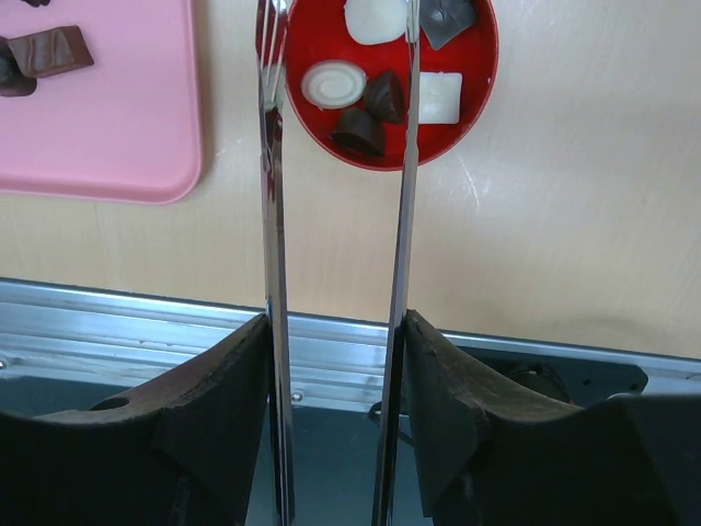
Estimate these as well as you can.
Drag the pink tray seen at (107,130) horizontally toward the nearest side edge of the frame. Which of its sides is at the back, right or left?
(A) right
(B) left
A
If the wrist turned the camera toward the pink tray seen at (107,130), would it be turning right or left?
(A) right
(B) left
B
